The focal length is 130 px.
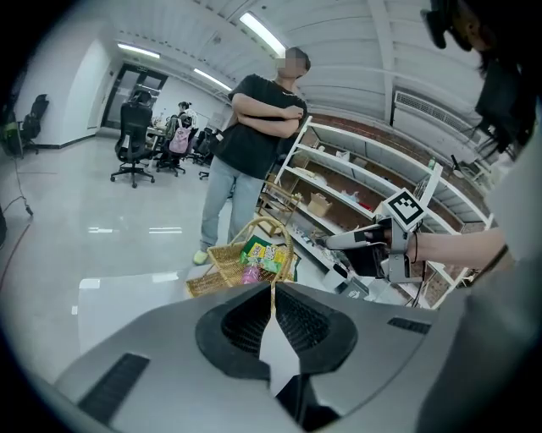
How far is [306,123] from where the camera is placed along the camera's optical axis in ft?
5.96

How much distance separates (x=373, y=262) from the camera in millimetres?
199

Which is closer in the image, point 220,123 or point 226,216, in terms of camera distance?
point 226,216

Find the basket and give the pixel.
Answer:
[223,265]

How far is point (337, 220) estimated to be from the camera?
2075mm

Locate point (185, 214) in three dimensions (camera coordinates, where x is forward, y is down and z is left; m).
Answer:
(1.331, -0.055, 1.027)

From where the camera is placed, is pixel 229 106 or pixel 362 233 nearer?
pixel 362 233

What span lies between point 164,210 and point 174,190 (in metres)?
0.61

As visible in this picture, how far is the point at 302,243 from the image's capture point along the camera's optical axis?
181.9 cm

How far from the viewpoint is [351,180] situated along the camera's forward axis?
193.3 centimetres

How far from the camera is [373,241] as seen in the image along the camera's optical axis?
0.19 metres

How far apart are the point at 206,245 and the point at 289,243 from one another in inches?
36.23

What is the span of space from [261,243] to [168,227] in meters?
1.17

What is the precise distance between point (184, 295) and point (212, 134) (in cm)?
314.0

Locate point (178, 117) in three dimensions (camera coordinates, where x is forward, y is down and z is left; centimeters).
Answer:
(153.9, -174.6, 161.1)

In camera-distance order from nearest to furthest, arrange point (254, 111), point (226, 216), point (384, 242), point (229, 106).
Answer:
point (384, 242) < point (254, 111) < point (226, 216) < point (229, 106)

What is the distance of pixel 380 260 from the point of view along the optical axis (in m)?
0.19

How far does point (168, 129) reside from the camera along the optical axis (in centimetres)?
152.5
